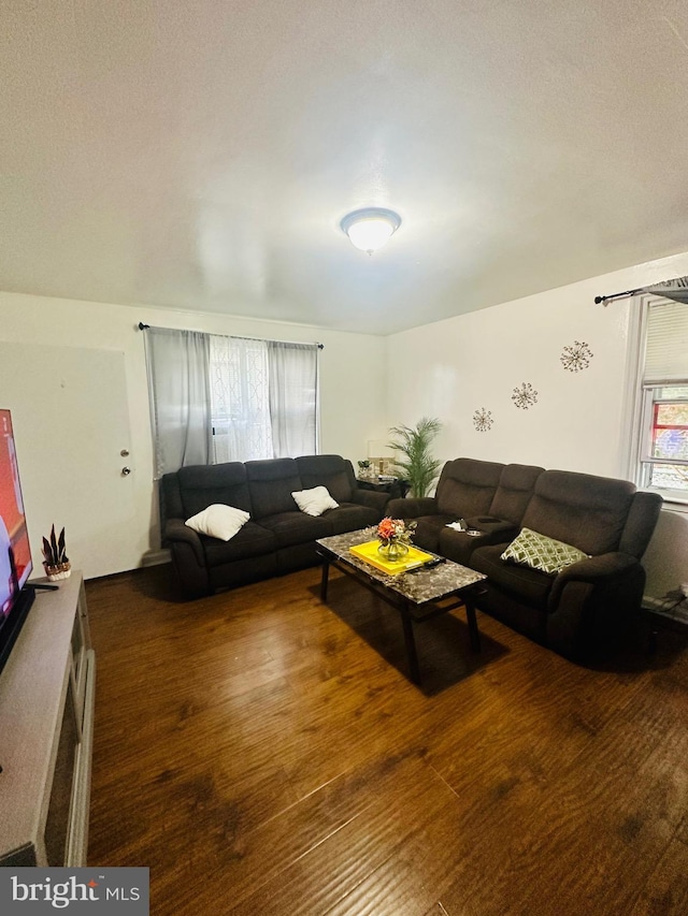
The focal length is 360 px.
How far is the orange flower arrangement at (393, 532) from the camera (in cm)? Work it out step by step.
Edges: (376, 531), (414, 531)
Physical span ≈ 25.5 cm
Span in the image = 414 - 376 = 38 px
Distance from the camera = focal length · physical span / span in the image = 360 · 25.5 / 38 = 241.6 cm
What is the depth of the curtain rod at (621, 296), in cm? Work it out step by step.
Edges: (594, 302), (643, 293)
Physical span ≈ 37.3 cm
Span in the image = √((643 - 594)² + (302 - 293)²) = 50 px
Distance from the camera = focal length · physical span / span in the image = 360 · 37.3 / 50 = 268.6 cm
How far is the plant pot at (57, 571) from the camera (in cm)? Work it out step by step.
Edges: (44, 571), (71, 571)
Physical span ≈ 14.6 cm
Span in the image = 71 - 44 = 27 px
Distance from the camera = focal length · physical span / span in the image = 360 · 14.6 / 27 = 194.7 cm
